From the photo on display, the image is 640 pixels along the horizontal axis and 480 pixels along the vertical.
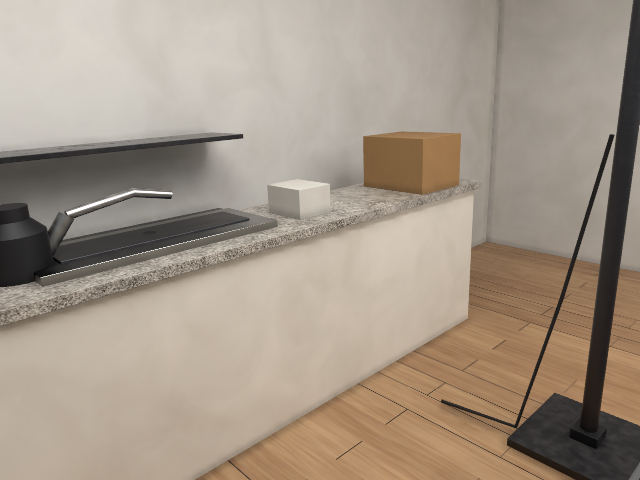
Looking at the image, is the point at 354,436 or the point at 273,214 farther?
the point at 273,214

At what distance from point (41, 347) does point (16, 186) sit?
2.782 ft

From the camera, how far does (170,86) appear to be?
2.318 meters

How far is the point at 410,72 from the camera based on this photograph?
3471mm

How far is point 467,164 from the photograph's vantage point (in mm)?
4188

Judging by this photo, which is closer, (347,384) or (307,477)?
(307,477)

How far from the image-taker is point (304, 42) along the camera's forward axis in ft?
9.186

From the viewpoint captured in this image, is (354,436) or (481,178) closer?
(354,436)

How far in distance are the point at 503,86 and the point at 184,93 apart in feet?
9.549

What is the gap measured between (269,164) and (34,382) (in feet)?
5.502

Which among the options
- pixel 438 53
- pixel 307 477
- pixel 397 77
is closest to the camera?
pixel 307 477

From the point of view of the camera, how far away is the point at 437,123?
3.795 metres

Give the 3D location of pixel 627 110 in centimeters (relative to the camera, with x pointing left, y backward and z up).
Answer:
(-98.3, -160.4, 41.4)

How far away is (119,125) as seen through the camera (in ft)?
7.194

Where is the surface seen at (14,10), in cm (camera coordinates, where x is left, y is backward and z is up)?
(113.1, -185.8, 85.0)

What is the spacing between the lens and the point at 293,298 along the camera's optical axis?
206.1 cm

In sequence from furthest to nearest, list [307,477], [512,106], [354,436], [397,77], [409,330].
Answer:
1. [512,106]
2. [397,77]
3. [409,330]
4. [354,436]
5. [307,477]

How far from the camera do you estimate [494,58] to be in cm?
417.8

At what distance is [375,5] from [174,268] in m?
2.305

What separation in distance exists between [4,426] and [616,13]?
13.750 ft

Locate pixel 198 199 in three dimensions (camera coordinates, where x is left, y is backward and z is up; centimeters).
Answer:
(61.1, -252.3, 20.4)

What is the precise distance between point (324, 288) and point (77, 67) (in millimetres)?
1363

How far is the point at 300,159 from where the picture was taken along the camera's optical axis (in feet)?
9.625
